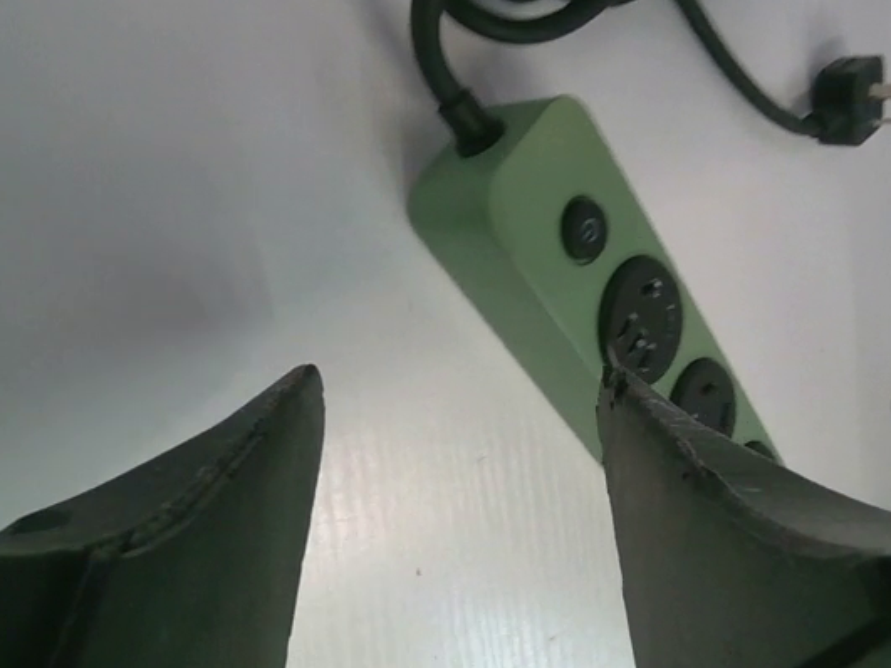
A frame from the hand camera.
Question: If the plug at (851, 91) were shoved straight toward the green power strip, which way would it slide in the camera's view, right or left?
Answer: left

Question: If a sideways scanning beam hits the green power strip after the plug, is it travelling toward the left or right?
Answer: left

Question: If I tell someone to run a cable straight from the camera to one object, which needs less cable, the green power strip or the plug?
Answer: the green power strip

